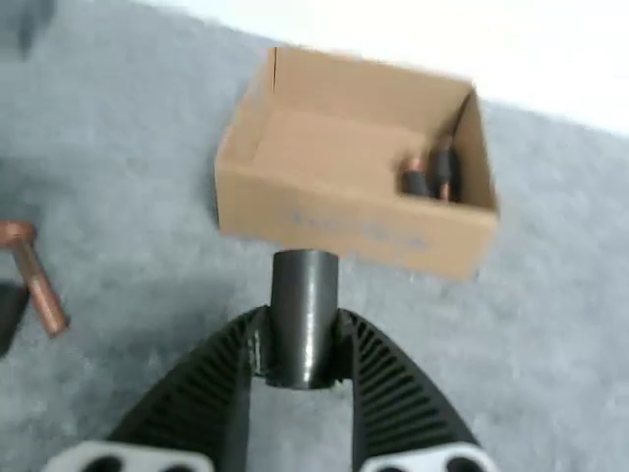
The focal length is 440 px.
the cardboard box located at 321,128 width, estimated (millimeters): 157
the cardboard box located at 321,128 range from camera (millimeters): 354
